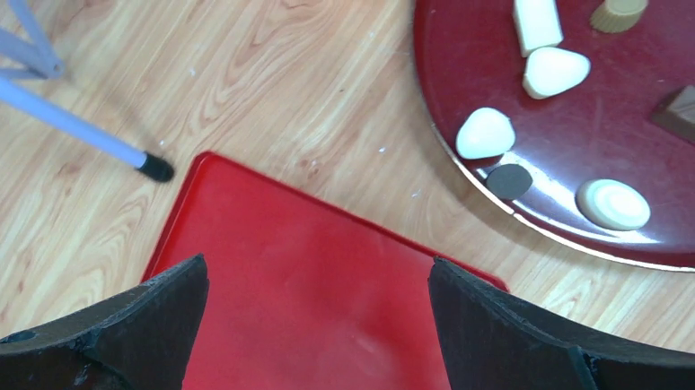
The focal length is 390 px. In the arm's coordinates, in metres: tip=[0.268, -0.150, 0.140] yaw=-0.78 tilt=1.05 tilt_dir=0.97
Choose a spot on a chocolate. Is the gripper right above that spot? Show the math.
Chocolate: at (672, 117)
Spot straight below the gripper: (370, 267)
Gap right in the image ≈ 0.179 m
Gap up in the image ≈ 0.089 m
Image right, in the arm's axes = (cos(yaw), sin(yaw)) = (cos(-0.78), sin(-0.78)) = (0.711, -0.703)
Image up, in the arm's axes = (-sin(yaw), cos(yaw)) = (0.703, 0.711)
Move = gap right * image right + gap up * image up = 0.179 * (0.711, -0.703) + 0.089 * (0.703, 0.711) = (0.190, -0.063) m
New position = tip + move = (0.268, -0.150) + (0.190, -0.063) = (0.458, -0.213) m
Length of the move = sqrt(0.190^2 + (-0.063)^2) = 0.200 m
Lined up (within 0.02 m)? 0.200 >= 0.02, so no
